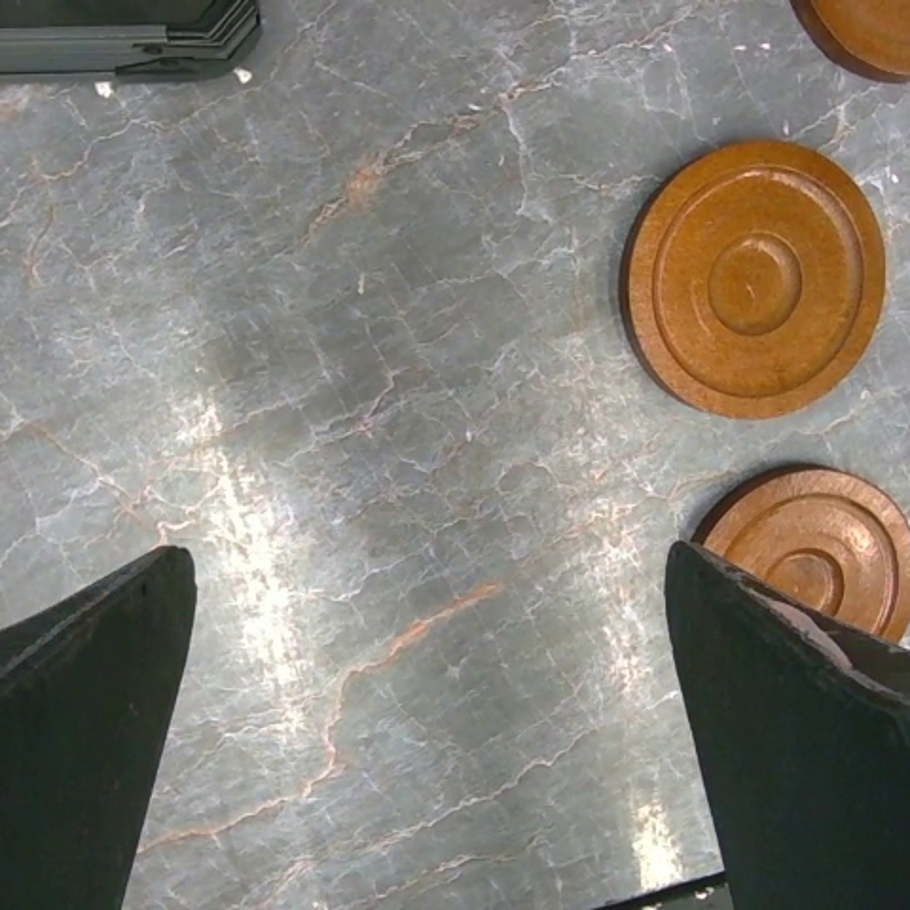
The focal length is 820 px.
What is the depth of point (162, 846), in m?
0.340
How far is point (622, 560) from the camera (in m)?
0.349
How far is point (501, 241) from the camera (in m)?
0.318
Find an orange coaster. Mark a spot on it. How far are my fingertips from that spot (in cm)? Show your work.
Where the fingertips would meet: at (424, 560), depth ≈ 14.9 cm
Orange coaster: at (755, 264), depth ≈ 32.8 cm
Ahead = object depth - fingertip depth = 32.8 - 14.9 = 17.9 cm
Right of the fingertips ≈ 13.0 cm
Down from the fingertips ≈ -9.6 cm
Total distance = sqrt(ahead^2 + right^2 + down^2) = sqrt(17.9^2 + 13.0^2 + (-9.6)^2) = 24.1 cm
